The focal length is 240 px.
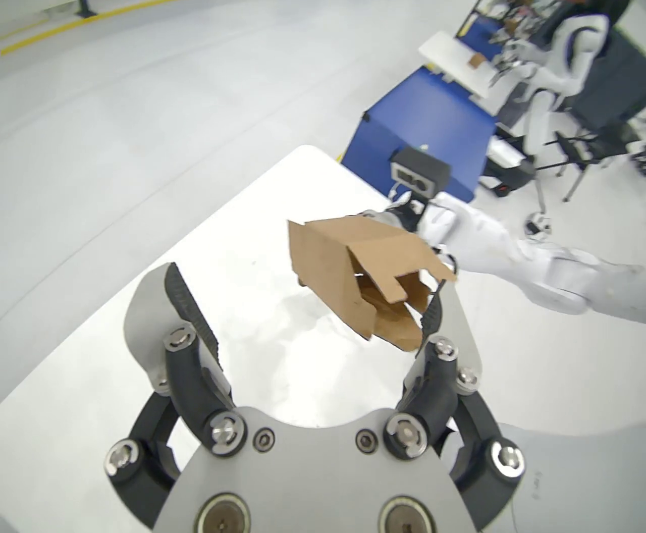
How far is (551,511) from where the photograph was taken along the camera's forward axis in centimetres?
27.3

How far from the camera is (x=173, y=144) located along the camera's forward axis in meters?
1.45

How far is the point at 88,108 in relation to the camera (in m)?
1.39

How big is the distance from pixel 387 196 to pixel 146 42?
248.7 centimetres

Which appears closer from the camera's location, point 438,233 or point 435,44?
point 438,233

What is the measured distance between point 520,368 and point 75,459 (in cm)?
216.6

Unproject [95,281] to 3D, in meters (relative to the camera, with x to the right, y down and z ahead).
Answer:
(-0.992, 0.044, 1.047)

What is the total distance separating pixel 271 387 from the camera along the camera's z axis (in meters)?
0.45

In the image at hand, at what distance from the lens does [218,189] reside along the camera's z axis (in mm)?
1417

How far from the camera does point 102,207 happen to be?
46.55 inches

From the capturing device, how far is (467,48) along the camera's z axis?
2.02 metres

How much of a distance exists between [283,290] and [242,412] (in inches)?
18.52

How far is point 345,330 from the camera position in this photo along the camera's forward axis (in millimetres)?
535

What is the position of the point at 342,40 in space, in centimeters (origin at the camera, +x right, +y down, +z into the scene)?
(34.5, -277.7, 274.0)

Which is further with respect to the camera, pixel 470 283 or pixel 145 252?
pixel 470 283

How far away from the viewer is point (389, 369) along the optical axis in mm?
525

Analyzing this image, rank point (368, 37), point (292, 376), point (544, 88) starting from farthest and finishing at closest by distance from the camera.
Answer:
point (368, 37) > point (544, 88) > point (292, 376)

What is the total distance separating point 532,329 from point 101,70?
366.7 centimetres

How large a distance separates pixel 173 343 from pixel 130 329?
1.8 centimetres

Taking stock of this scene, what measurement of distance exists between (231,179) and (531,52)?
234.2 cm

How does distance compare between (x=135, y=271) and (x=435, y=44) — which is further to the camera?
(x=435, y=44)

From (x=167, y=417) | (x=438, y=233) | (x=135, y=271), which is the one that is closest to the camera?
(x=167, y=417)

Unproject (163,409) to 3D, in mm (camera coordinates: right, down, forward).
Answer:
(-48, 43, 73)
